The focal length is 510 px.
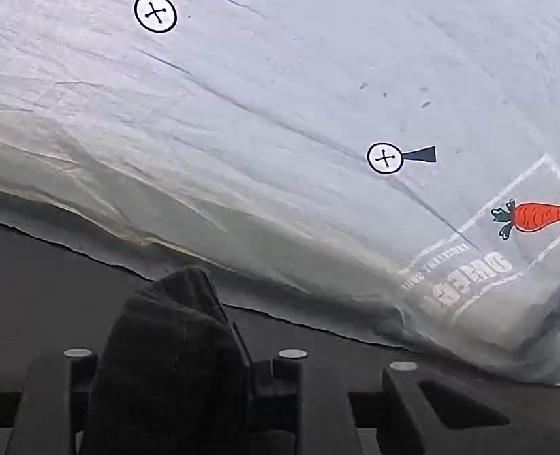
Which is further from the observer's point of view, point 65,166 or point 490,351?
point 490,351

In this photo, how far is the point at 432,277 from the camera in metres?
0.419

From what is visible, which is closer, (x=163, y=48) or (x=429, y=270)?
(x=163, y=48)

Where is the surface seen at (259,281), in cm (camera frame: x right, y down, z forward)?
(-1.5, 4.2, 39.8)

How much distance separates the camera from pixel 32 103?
0.337 metres

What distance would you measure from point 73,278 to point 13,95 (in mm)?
144

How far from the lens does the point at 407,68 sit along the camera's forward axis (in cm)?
31.1

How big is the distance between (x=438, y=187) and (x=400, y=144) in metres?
0.047

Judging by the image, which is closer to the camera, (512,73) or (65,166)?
(512,73)

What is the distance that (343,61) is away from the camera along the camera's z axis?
12.28 inches

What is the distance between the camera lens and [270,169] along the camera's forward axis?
1.209 ft

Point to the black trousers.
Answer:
[167,349]

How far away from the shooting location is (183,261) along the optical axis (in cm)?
38.4

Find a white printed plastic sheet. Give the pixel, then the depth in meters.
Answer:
(184, 22), 0.300 meters

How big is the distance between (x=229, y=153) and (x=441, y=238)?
179 mm

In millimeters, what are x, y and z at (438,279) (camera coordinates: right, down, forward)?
(136, 44, 421)

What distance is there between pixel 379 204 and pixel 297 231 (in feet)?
0.223

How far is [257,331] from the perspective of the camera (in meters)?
0.376

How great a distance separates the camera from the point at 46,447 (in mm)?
65
